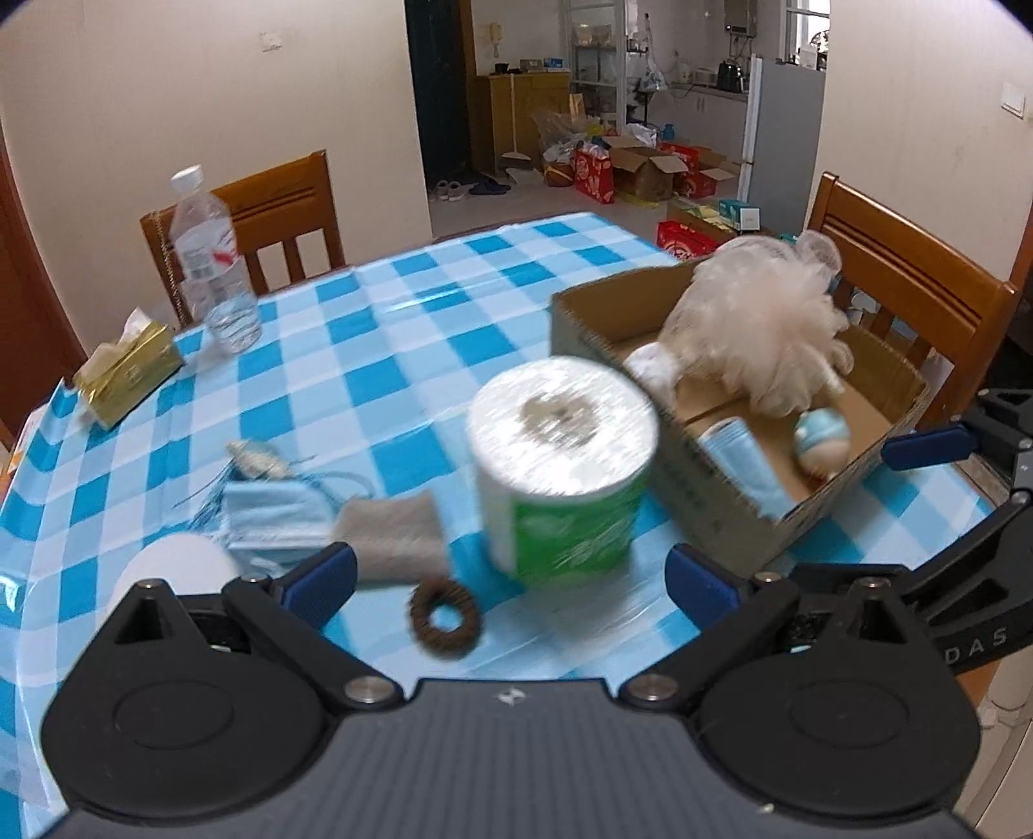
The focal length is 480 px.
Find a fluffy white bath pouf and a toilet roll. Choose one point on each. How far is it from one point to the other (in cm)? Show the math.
Fluffy white bath pouf: pixel (756, 323), depth ≈ 31.9 cm
Toilet roll: pixel (562, 465), depth ≈ 22.6 cm
Difference in the image plane ≈ 18.5 cm
Depth difference = 31.9 - 22.6 = 9.3 cm
Distance = √(difference in the image plane² + depth difference²) = √(18.5² + 9.3²) = 20.7 cm
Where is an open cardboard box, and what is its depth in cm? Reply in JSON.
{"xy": [711, 481], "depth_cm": 26.0}
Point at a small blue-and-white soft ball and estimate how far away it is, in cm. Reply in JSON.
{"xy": [820, 443], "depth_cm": 29.2}
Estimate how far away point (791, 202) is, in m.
1.728
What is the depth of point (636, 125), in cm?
313.2
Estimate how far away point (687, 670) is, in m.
0.063
